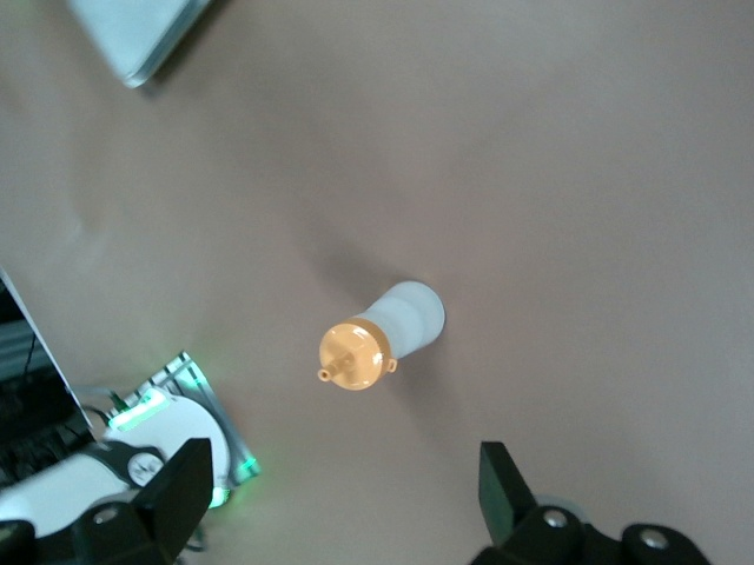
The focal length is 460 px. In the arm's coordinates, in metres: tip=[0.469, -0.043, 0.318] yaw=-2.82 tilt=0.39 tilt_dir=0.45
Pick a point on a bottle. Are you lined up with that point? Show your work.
Bottle: pixel (362, 347)
Spot straight below the gripper: (486, 293)
Gap right in the picture ≈ -0.068 m
Gap up in the picture ≈ -0.016 m
Picture right, in the arm's axes = (cos(yaw), sin(yaw)) = (cos(-2.82), sin(-2.82)) = (-0.949, -0.316)
Picture up, in the arm's axes = (-sin(yaw), cos(yaw)) = (0.316, -0.949)
Move = gap right × picture right + gap up × picture up = -0.068 × (-0.949, -0.316) + (-0.016) × (0.316, -0.949) = (0.059, 0.037) m
Goal = tip + move = (0.469, -0.043) + (0.059, 0.037) = (0.528, -0.006) m
Distance to move = √(0.059² + 0.037²) = 0.070 m
Lined up (within 0.02 m)? 0.070 ≥ 0.02, so no
